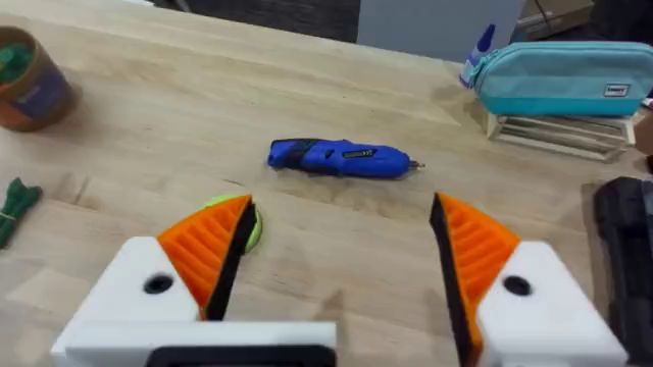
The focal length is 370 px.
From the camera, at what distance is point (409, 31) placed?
131.6 centimetres

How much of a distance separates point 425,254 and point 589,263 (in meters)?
0.218

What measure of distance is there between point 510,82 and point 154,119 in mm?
545

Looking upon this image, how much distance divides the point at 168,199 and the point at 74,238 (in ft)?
0.443

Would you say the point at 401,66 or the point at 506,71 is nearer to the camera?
the point at 506,71

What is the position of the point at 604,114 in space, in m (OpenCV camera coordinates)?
(0.390, -0.091, 0.530)

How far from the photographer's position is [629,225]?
466 mm

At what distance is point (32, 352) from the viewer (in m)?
0.460

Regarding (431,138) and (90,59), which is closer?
(431,138)

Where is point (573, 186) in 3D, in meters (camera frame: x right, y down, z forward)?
(0.360, 0.012, 0.551)

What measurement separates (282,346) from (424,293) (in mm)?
420

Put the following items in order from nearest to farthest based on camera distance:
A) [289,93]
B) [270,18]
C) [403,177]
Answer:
[403,177], [289,93], [270,18]

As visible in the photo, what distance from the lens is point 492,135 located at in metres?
0.580

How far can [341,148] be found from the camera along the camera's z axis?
1.749 feet

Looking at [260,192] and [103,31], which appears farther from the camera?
[103,31]

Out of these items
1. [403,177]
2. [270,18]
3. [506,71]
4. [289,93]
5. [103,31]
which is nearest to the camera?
[506,71]

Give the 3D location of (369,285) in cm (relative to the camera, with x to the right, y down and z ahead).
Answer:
(5.2, 14.2, 49.1)

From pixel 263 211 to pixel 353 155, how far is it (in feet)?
0.500

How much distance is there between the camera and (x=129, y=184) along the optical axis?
56.1cm

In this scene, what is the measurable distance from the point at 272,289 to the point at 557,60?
477 millimetres

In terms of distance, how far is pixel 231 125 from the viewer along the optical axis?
0.606 metres

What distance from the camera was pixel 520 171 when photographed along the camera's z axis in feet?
1.846

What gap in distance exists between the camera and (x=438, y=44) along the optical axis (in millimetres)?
1336
